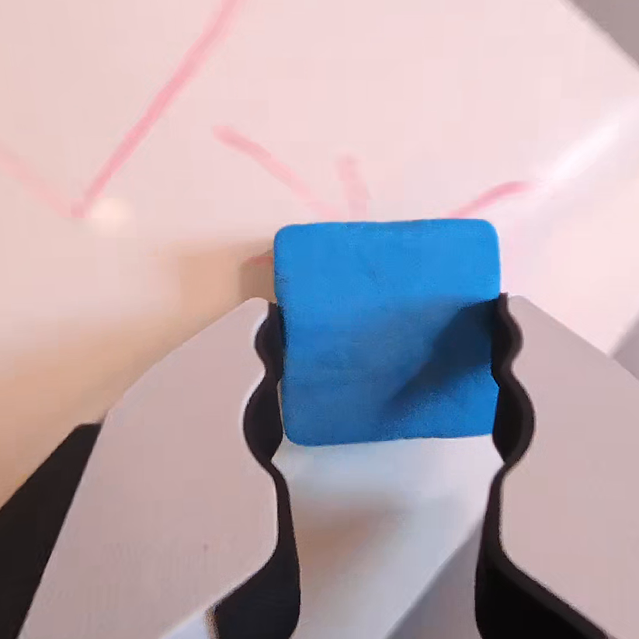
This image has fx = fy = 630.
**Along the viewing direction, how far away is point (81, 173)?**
about 6.3 inches

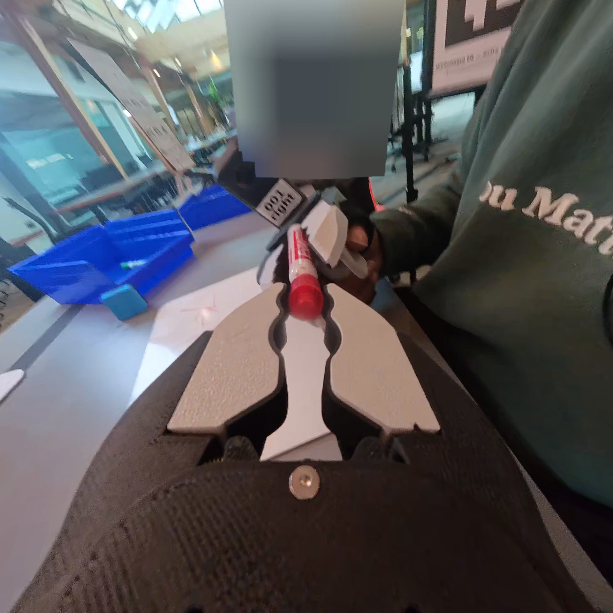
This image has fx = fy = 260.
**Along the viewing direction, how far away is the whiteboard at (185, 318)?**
about 15.5 inches

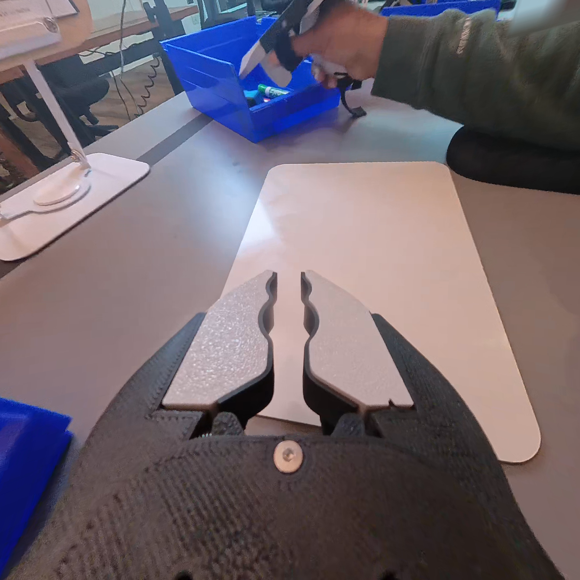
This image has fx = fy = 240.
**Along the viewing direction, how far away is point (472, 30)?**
about 9.5 inches

